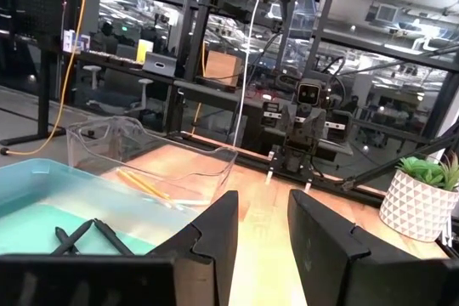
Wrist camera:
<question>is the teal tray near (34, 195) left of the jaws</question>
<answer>Yes.</answer>
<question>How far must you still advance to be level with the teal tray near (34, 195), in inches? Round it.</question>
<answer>10</answer>
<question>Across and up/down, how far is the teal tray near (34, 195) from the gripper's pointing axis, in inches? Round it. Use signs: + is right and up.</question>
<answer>-12, -5</answer>
